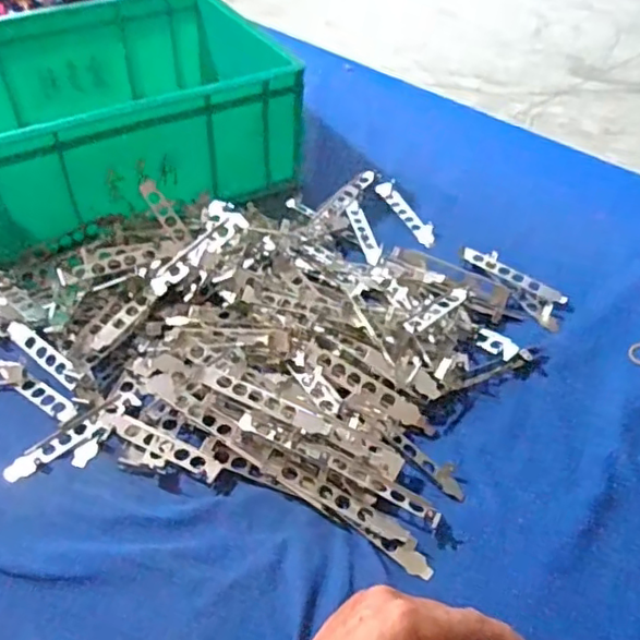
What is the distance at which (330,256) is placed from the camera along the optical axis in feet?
2.29

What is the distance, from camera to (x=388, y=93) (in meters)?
1.08

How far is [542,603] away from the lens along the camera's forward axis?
0.43m

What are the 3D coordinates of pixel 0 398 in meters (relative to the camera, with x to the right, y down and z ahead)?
(-0.290, 0.072, 0.570)

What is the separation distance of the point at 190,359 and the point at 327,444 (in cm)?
14.8

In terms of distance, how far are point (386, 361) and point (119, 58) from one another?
663 millimetres

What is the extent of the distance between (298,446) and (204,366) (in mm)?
111

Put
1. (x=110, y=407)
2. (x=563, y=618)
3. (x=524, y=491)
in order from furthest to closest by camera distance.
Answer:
(x=110, y=407) → (x=524, y=491) → (x=563, y=618)

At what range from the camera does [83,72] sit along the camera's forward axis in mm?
956

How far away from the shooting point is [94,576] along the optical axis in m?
0.45

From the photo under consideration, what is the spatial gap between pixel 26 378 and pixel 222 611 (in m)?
0.29

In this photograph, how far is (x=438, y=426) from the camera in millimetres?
550

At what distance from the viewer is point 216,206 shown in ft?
2.18

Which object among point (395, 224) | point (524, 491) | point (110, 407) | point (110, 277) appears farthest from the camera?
point (395, 224)

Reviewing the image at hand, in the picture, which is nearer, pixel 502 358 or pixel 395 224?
pixel 502 358

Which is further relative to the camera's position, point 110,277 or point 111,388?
point 110,277

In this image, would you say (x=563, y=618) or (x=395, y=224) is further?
(x=395, y=224)

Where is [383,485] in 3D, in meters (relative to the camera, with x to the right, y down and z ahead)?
(0.048, 0.128, 0.482)

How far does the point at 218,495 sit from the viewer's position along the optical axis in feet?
1.64

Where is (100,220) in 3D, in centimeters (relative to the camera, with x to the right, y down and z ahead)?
(-24.2, -10.7, 72.0)

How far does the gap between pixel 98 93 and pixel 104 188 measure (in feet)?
1.11

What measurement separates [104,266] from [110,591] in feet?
1.06

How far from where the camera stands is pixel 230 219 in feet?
2.12
